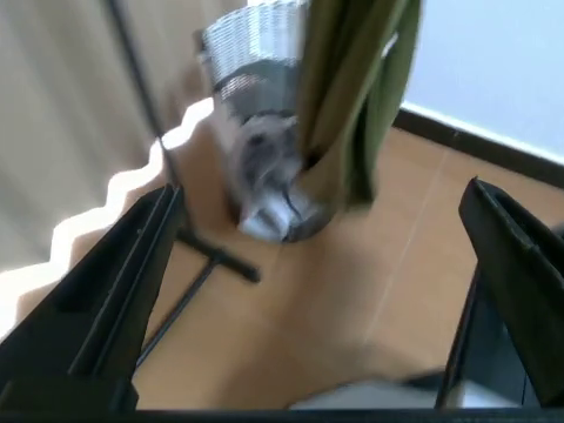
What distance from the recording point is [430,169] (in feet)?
3.911

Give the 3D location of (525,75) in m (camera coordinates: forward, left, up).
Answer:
(1.005, -0.664, 0.369)

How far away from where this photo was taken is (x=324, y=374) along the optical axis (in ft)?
2.746

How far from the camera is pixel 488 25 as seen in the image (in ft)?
3.185

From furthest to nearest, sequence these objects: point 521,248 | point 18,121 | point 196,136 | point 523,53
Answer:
point 196,136, point 523,53, point 18,121, point 521,248

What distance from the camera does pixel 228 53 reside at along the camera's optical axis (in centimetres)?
92.6

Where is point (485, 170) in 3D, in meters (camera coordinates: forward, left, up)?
(1.198, -0.656, 0.131)

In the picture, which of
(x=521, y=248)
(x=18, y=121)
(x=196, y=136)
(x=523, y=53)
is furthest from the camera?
(x=196, y=136)

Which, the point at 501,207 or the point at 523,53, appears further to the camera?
the point at 523,53

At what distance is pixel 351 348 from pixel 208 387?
32.8 centimetres

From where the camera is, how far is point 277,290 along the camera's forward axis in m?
0.946

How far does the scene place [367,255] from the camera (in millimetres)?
1010

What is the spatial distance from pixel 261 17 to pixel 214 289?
2.279 ft

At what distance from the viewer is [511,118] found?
3.658 ft

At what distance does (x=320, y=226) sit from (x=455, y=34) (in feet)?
2.139

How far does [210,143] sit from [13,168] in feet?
1.827

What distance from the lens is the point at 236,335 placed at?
2.896ft

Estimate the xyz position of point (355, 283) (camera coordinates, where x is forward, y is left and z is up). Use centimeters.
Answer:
(96.1, -18.7, -18.2)

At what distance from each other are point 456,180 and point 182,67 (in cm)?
90.4

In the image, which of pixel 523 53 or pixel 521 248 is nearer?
pixel 521 248

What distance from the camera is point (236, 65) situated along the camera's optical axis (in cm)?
96.9

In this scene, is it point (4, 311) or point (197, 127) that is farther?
point (197, 127)
